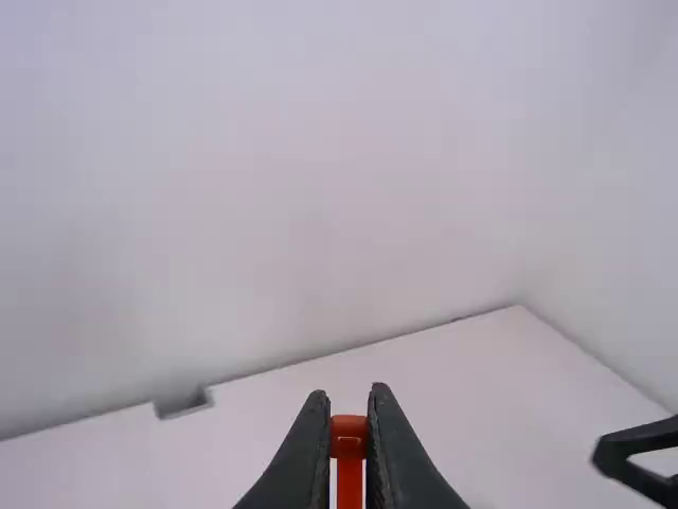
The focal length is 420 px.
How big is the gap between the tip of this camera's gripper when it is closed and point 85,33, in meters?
0.337

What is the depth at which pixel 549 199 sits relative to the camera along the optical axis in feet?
2.808

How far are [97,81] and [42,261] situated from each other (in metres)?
0.162

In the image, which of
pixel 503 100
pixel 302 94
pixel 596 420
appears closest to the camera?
pixel 302 94

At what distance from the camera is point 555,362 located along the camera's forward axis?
32.57 inches

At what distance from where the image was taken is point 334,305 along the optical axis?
0.620m

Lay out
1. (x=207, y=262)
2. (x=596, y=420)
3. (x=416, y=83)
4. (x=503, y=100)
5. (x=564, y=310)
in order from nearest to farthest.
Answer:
(x=207, y=262) → (x=416, y=83) → (x=503, y=100) → (x=596, y=420) → (x=564, y=310)

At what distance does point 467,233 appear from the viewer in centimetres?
73.9

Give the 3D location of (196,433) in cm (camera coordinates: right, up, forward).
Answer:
(-17.2, -19.8, 46.6)

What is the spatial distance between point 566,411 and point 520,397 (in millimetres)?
83

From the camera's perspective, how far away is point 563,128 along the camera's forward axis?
745 millimetres

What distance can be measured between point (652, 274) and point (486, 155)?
1.489 ft

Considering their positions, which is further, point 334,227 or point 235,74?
point 334,227

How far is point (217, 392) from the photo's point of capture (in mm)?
524

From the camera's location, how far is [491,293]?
920 mm

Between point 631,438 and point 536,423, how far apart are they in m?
0.524

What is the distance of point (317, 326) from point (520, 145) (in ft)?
1.483

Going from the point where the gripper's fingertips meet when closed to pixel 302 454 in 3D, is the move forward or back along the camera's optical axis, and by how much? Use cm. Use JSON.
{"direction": "back", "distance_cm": 3.1}

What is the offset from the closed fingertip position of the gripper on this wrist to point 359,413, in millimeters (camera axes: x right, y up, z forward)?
(15, -176, 468)

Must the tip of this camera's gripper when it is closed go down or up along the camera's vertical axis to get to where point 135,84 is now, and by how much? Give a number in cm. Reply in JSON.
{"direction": "up", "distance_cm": 17.3}

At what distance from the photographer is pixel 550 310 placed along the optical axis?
0.969 meters

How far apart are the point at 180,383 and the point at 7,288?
0.228 metres

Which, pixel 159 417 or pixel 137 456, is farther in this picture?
pixel 159 417

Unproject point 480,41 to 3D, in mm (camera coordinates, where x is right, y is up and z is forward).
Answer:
(169, 277, 525)

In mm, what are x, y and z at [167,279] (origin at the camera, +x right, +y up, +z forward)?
(-190, -22, 435)

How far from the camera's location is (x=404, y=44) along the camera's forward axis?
1.513ft

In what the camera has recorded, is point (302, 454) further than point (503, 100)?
No
